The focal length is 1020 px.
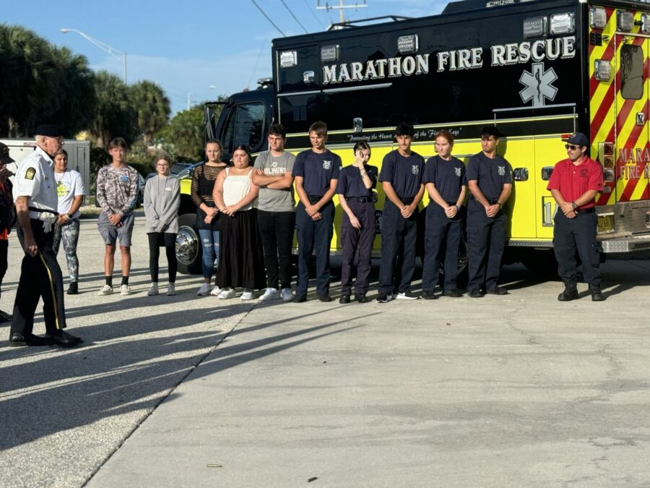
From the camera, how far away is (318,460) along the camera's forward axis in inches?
204

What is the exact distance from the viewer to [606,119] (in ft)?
35.9

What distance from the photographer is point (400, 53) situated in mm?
11945

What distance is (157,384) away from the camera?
7.02 metres

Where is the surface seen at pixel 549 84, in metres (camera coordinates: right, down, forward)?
(2.40, -1.70, 10.85)

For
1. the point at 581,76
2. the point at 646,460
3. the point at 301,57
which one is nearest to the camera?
the point at 646,460

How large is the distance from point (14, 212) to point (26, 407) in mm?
3855

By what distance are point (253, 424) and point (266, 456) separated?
66cm

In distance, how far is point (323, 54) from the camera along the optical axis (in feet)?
41.2

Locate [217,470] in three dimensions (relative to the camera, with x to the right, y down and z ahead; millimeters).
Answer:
(-535, 1121, 5047)

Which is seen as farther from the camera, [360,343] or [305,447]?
[360,343]

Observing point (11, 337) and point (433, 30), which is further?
point (433, 30)

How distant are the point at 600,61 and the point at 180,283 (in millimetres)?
5933

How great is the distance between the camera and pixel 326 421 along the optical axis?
19.6 ft

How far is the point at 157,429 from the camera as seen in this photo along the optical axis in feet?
19.1

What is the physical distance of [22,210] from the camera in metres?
8.23

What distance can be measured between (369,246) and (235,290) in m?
1.88

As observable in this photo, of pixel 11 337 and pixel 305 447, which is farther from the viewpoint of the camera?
pixel 11 337

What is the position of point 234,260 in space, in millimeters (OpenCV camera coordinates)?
(-1034, 190, 11617)

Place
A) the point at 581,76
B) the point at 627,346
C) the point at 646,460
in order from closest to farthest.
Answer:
the point at 646,460 → the point at 627,346 → the point at 581,76

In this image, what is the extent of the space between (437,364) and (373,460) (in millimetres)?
2504

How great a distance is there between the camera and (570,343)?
8406mm

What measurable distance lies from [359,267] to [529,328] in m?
2.54
